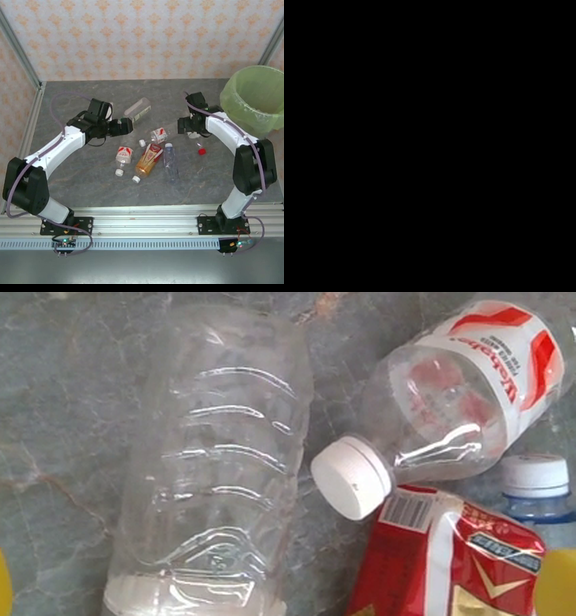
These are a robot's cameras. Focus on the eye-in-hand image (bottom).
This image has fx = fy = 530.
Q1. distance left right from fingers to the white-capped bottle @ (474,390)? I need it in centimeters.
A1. Right by 8.6 cm

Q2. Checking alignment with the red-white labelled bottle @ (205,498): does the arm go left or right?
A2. Left

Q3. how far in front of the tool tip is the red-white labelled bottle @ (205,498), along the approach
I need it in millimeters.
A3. Approximately 70 mm

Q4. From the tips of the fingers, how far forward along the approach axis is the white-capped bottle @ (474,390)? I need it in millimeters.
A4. Approximately 132 mm

